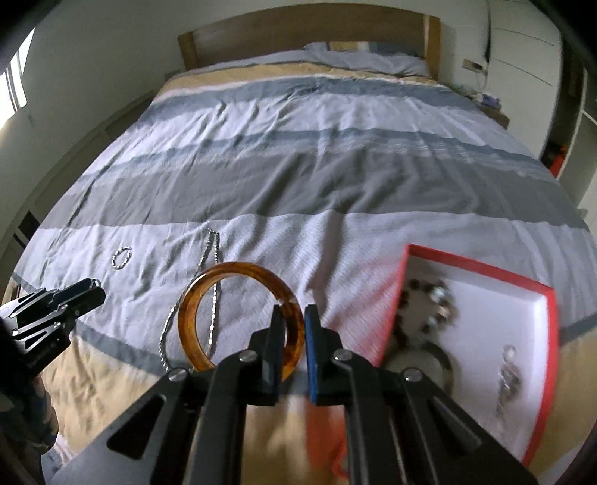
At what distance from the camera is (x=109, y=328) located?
0.207m

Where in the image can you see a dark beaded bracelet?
[425,306]

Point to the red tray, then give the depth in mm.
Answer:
[481, 267], 169 mm

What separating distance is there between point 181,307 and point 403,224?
0.243m

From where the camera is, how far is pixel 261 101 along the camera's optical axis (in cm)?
62.5

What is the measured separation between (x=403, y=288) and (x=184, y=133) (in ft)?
2.154

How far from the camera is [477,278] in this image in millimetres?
180

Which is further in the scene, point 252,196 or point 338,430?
point 252,196

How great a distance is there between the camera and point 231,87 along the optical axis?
85.2 centimetres

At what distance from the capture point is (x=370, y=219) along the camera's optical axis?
26.1cm

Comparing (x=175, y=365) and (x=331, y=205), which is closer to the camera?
(x=175, y=365)

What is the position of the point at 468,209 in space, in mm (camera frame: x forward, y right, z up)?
(246, 238, 57)

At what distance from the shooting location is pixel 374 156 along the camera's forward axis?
0.342 meters

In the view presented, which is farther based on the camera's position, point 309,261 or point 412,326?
point 309,261

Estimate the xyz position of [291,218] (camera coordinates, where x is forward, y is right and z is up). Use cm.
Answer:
(27.4, -0.4, 3.9)

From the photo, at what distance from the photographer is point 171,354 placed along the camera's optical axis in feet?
0.609

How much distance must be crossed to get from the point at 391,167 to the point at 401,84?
2.645ft

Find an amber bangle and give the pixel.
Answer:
(239, 321)

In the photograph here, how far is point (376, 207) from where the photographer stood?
0.271 m

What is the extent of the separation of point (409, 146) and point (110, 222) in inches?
23.06
